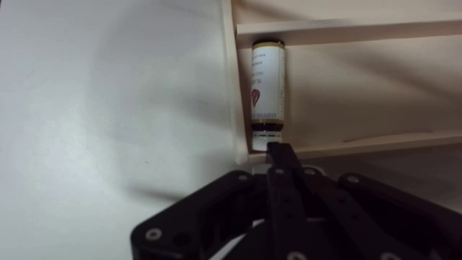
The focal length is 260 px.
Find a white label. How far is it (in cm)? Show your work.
Location: (271, 72)
Opposite edges: (267, 119), (268, 46)
Size in pixels = sqrt((268 - 267)^2 + (119 - 46)^2) = 73 px
Physical size: about 5.3 cm
Distance = focal length * physical size / size in pixels = 260 * 5.3 / 73 = 18.9 cm
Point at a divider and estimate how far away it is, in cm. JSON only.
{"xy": [346, 30], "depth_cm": 20.3}
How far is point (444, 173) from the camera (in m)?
0.223
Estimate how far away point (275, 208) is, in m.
0.093
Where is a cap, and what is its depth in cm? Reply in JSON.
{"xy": [261, 141], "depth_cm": 19.0}
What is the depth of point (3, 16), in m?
0.187
